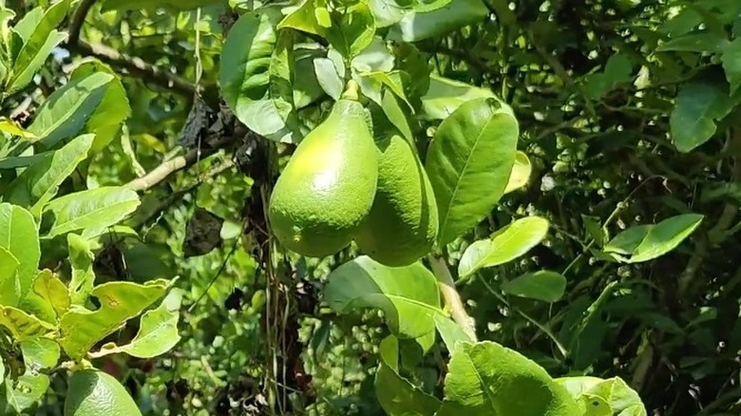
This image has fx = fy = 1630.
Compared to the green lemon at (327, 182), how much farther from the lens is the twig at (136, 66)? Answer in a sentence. The difference in camera distance, the twig at (136, 66) minus the green lemon at (327, 182), is 0.603 m.
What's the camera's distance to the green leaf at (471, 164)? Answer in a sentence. Relative to the camera, the green leaf at (471, 164) sits at a depth of 1.003 m.
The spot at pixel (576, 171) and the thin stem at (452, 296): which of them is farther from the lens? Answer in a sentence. Checking the spot at pixel (576, 171) against the thin stem at (452, 296), the farther from the camera turns out to be the spot at pixel (576, 171).
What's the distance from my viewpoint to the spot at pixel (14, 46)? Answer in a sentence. The range from the camera to the spot at pixel (14, 46) is 1.092 m.
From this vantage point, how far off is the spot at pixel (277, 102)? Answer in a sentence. The distance from the camera to the spot at pixel (277, 102) is 0.999 m.
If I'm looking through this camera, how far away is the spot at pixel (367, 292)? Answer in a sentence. The spot at pixel (367, 292) has a depth from the camera of 1.016 m.
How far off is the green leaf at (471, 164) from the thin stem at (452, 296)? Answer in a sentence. The straight-line distance between the thin stem at (452, 296) and the green leaf at (471, 164) is 0.088 m.
